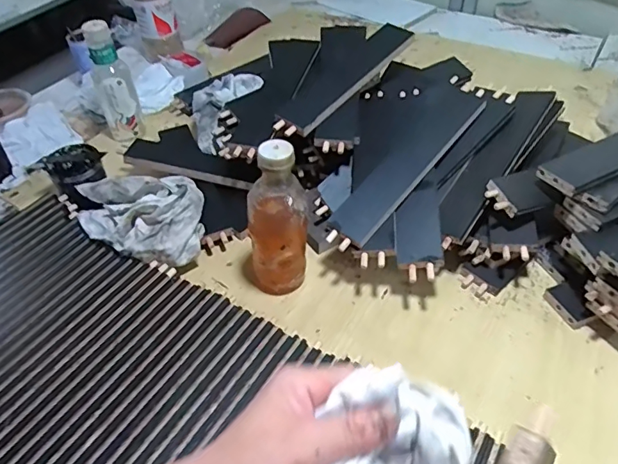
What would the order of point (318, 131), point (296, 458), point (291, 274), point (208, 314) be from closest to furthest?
point (296, 458), point (208, 314), point (291, 274), point (318, 131)

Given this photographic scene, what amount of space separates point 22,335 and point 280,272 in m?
0.300

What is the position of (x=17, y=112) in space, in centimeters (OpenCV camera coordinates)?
(-55.7, -22.8, 94.0)

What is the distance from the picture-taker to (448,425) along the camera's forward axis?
273mm

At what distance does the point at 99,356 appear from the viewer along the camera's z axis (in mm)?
521

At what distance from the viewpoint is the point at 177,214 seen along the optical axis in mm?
634

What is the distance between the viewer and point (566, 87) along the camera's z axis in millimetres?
998

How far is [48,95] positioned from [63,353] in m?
0.693

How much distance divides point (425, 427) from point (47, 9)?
1672 mm

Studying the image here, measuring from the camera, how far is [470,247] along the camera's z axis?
0.660 m

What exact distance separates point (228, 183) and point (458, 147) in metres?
0.341

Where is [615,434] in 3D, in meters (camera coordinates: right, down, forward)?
(0.314, 0.207, 0.512)

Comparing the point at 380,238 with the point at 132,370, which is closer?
the point at 132,370

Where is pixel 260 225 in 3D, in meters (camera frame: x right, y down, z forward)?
(-0.057, -0.008, 0.575)

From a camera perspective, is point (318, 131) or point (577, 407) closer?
point (577, 407)

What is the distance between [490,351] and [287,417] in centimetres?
39.1

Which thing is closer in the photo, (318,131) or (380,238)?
(380,238)

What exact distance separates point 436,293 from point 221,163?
0.398 m

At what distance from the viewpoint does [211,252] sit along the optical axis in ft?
2.290

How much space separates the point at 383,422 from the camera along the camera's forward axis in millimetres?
266

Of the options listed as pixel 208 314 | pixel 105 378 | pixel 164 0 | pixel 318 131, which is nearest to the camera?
pixel 105 378

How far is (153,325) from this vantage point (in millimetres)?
551

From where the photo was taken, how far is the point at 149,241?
622 millimetres
